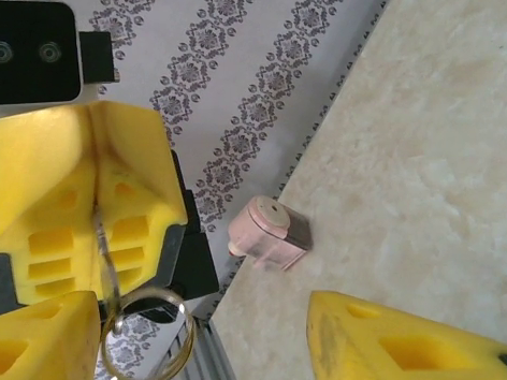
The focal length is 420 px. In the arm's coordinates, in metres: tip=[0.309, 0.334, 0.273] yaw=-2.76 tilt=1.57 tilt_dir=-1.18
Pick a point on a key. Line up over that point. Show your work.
Key: pixel (103, 256)
Spot straight below the gripper: right of the image
Error right in the image ≈ -0.012 m
Error up in the image ≈ 0.017 m
Image right, in the arm's axes = (cos(yaw), sin(yaw)) = (cos(-2.76), sin(-2.76)) = (-0.928, -0.372)
Image up, in the arm's axes = (-sin(yaw), cos(yaw)) = (0.372, -0.928)
Move = error right × image right + error up × image up = -0.012 × (-0.928, -0.372) + 0.017 × (0.372, -0.928) = (0.017, -0.011) m
Goal = tip + move = (0.309, 0.334) + (0.017, -0.011) = (0.326, 0.323) m
Distance to move = √(0.017² + (-0.011)²) = 0.02025 m
Lined up to begin with (within 0.02 m)? 0.02025 ≥ 0.02, so no
